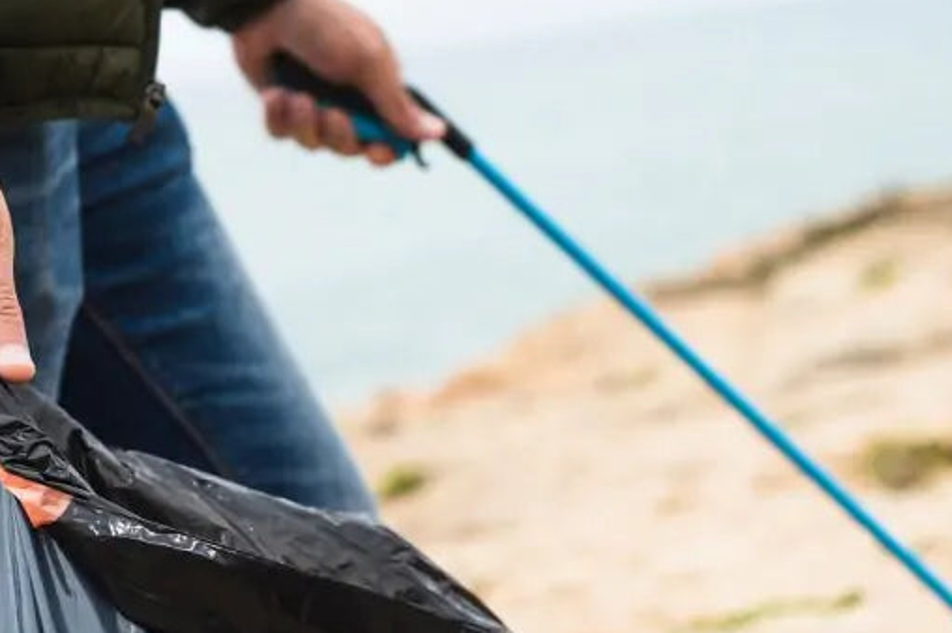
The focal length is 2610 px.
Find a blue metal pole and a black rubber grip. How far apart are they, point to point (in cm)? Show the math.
Blue metal pole: at (759, 422), depth ~ 163.8 cm
Black rubber grip: at (357, 100), depth ~ 160.6 cm
Difference in the image plane ~ 32.0 cm
Depth difference = 163.8 - 160.6 = 3.2 cm
Straight-line distance = sqrt(difference in the image plane**2 + depth difference**2) = sqrt(32.0**2 + 3.2**2) = 32.2 cm
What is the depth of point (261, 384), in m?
1.470
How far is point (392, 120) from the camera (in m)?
1.605
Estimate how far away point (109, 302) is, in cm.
142.6
